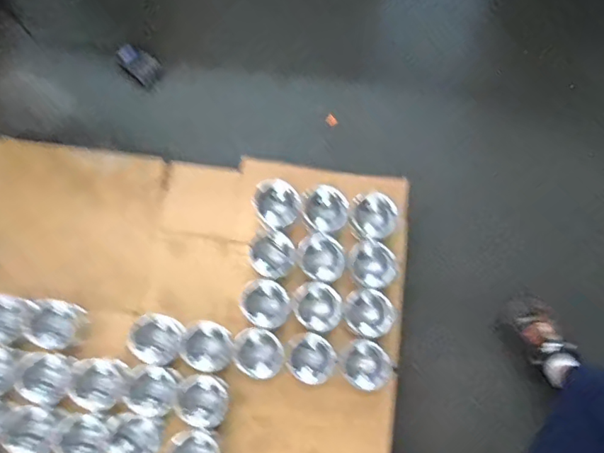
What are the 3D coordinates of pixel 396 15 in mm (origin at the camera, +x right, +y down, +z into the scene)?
(305, -683, 1696)

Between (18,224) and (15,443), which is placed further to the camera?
(18,224)

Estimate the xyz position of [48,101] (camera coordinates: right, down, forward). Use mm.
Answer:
(-668, -329, 1411)

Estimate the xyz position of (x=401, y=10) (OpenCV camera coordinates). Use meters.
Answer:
(0.325, -0.702, 1.703)

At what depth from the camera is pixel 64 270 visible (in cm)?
116.4

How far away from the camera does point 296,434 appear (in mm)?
1093

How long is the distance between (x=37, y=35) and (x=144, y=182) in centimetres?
62.5

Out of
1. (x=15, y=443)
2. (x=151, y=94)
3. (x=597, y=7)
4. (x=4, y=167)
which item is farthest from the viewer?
(x=597, y=7)

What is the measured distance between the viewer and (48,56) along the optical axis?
1.44m

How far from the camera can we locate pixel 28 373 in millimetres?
1041

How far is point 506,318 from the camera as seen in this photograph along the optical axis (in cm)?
119.3

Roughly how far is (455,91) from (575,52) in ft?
1.28

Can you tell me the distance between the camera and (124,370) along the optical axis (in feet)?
3.47

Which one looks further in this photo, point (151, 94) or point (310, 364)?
point (151, 94)

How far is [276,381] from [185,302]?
10.27 inches

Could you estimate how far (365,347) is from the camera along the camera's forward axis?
1064mm

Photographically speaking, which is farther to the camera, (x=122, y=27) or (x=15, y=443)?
(x=122, y=27)

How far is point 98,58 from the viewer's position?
143.0 cm

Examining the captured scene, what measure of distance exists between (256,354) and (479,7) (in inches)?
49.95

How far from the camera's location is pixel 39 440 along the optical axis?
3.400 feet

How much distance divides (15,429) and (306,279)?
0.63 meters

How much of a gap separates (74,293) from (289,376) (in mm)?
500

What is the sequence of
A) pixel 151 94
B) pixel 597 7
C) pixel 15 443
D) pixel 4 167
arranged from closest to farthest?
pixel 15 443, pixel 4 167, pixel 151 94, pixel 597 7
